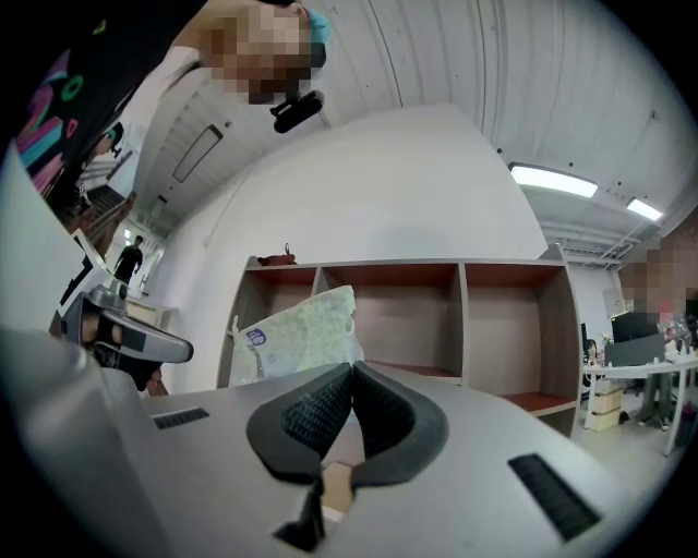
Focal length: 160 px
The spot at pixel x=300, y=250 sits 23 in from the camera.
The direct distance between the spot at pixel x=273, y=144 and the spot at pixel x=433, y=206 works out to 70 in.
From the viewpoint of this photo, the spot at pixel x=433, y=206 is 19 in away.
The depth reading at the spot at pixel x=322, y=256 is 21 in.
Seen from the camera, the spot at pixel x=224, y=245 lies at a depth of 33 in.
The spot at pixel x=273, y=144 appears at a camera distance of 52 in.
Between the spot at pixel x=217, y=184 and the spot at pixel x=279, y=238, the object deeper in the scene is the spot at pixel x=217, y=184.
